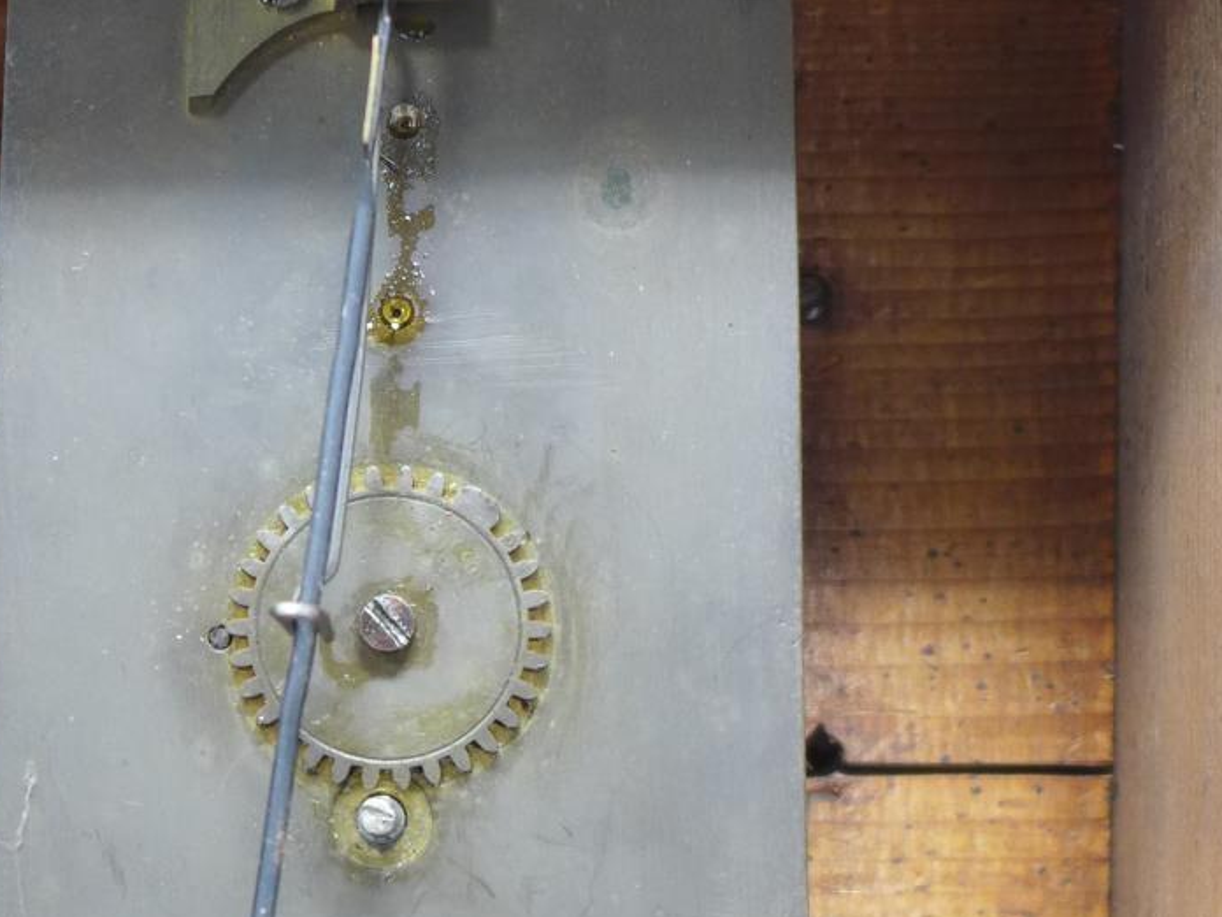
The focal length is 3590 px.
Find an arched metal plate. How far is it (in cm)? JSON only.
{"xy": [471, 382], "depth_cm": 43.1}
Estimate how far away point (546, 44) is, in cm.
43.2
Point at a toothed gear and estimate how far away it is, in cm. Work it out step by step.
Location: (446, 645)
Edges: (302, 761), (508, 515)
Span in pixels = √((508 − 302)² + (761 − 515)²) = 321 px
Real span ≈ 3.8 cm
Distance from the camera = focal length × real span / span in pixels = 3590 × 3.8 / 321 = 42.5 cm
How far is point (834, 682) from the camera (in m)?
0.487
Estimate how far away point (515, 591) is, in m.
0.428
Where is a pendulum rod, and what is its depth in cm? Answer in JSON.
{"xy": [320, 489], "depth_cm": 42.2}
